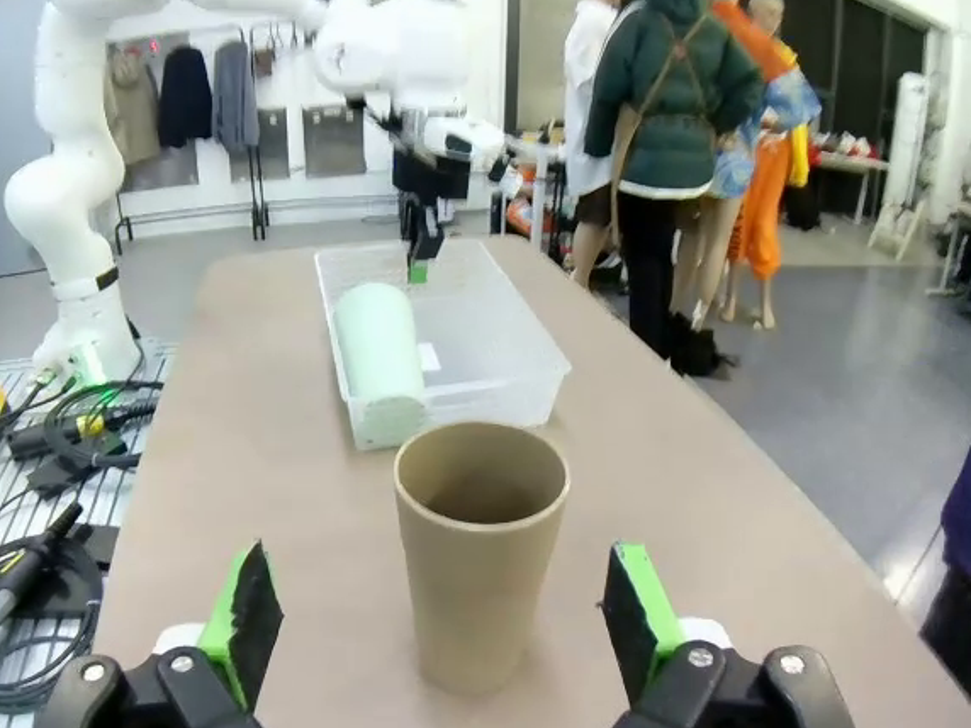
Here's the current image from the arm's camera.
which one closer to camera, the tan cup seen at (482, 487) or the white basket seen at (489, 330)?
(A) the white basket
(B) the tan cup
B
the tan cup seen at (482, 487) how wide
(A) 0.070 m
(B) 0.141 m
A
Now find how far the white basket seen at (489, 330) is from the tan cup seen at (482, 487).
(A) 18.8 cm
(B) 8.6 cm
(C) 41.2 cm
C
